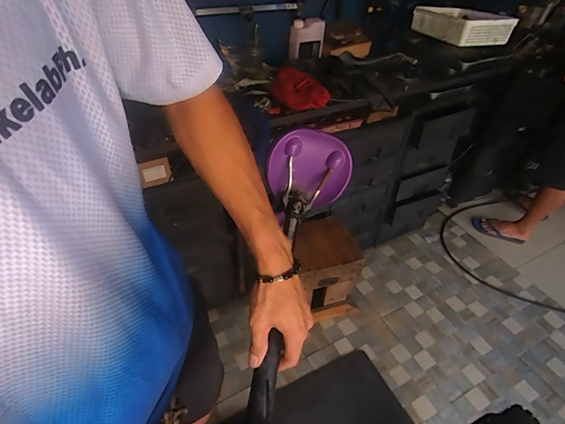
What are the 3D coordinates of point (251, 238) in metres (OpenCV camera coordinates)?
(-0.039, 0.033, 0.401)

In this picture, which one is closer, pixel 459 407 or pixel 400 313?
pixel 459 407

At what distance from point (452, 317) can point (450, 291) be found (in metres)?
0.16

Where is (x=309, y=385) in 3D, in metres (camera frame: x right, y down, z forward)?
(0.113, 0.727, 1.350)

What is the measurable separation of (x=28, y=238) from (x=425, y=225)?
2068 mm

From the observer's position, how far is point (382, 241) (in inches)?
73.54

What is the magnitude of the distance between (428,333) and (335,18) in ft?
4.58

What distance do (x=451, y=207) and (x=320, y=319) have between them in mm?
1253

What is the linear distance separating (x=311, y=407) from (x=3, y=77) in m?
1.44

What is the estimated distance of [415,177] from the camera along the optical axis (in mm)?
1626

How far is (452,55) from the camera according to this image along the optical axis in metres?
1.30

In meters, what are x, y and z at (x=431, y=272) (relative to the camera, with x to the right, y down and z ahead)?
(0.787, 0.319, 1.735)

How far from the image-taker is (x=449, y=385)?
1.30 meters

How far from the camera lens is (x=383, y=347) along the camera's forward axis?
4.619 ft

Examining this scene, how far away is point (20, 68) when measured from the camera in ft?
0.56

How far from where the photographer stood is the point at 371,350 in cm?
140.0

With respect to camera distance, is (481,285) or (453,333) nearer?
(453,333)

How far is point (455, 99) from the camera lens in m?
1.48

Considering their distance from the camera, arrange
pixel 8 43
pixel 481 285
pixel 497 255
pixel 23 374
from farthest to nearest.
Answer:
pixel 497 255, pixel 481 285, pixel 23 374, pixel 8 43

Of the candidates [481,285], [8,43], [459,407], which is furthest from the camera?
[481,285]

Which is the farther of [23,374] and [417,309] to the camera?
[417,309]

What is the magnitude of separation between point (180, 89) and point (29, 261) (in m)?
0.21

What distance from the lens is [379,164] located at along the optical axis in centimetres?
144.5
